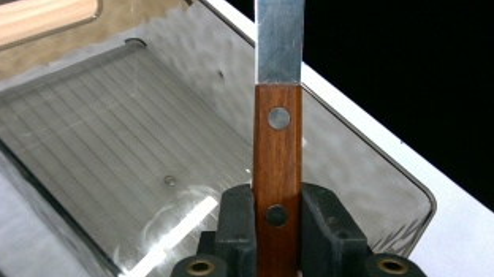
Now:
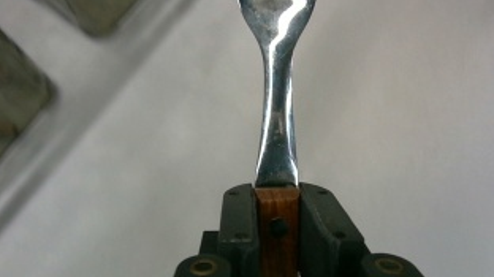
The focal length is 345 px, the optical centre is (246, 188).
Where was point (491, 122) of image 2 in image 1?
out of view
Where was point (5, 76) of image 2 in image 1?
out of view
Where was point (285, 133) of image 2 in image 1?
moved
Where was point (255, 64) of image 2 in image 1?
out of view
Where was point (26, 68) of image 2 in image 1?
out of view
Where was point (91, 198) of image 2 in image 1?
out of view
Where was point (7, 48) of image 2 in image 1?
out of view
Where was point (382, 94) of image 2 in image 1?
out of view
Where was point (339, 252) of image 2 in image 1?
on the gripper
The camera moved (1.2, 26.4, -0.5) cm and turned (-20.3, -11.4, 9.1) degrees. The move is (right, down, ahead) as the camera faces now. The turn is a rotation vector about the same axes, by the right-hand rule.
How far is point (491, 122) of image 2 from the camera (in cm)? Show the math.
Match in image 1: out of view, so can't triangulate
Depth by eye ≈ 18.0 cm
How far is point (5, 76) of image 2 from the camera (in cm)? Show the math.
Match in image 1: out of view, so can't triangulate
Depth by eye ≈ 14.0 cm
